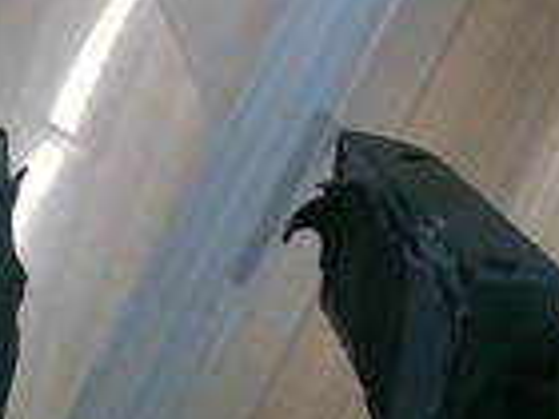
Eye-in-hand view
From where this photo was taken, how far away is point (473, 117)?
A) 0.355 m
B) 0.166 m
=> B)
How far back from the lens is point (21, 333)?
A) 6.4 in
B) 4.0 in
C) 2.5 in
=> A)
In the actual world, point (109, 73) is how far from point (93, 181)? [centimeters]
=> 2.3 cm
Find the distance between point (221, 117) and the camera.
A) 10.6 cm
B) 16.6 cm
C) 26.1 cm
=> B)
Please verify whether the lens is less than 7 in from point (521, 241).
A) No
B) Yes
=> B)
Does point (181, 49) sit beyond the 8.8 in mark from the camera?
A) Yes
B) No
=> B)
